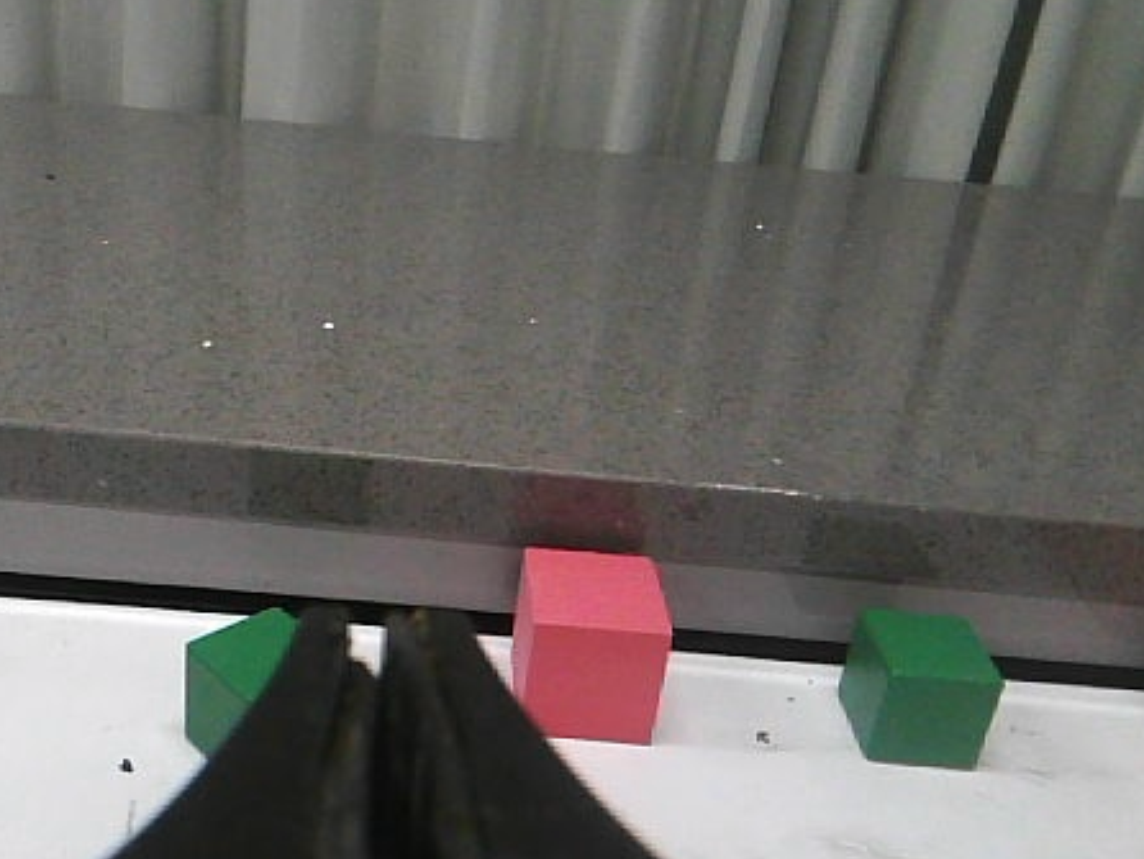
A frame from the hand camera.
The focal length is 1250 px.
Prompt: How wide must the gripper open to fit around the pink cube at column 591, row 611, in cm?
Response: 6.5 centimeters

